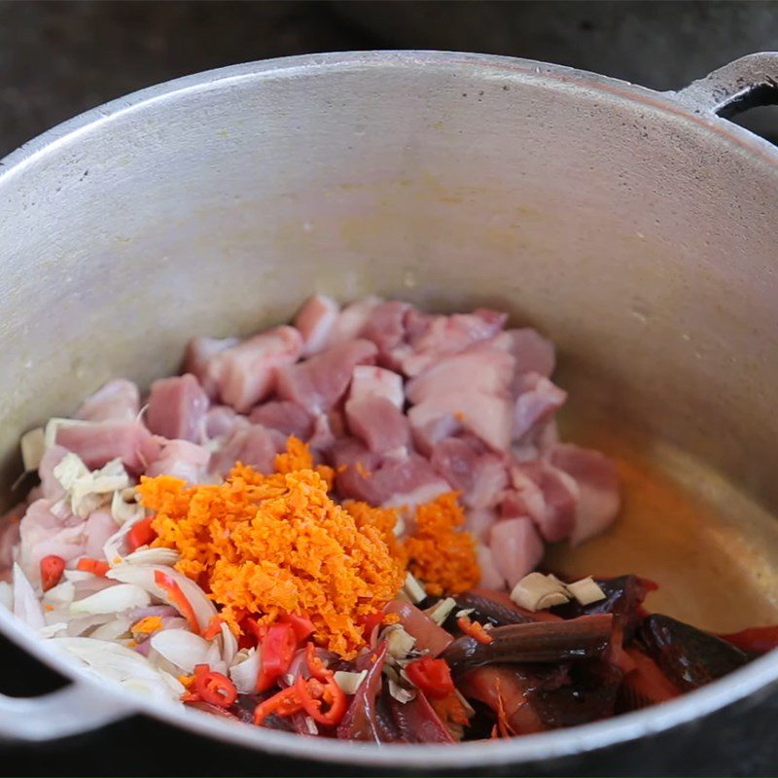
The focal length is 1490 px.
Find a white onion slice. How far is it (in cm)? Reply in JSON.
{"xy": [120, 665], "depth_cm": 43.6}
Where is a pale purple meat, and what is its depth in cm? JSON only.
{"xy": [387, 477], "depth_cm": 51.5}
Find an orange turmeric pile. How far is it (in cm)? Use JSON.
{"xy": [303, 546], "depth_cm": 44.6}
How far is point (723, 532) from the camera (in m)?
0.542
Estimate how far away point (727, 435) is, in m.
0.541
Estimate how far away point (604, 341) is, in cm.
55.9
